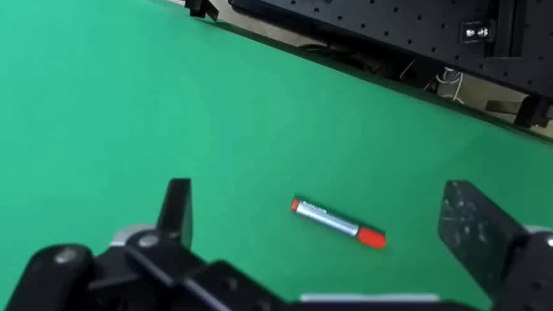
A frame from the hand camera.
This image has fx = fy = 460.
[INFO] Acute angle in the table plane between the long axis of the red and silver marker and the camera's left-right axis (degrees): 23°
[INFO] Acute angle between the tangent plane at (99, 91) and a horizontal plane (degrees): 0°
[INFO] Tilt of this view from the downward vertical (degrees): 10°
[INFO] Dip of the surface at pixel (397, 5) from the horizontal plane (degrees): 2°
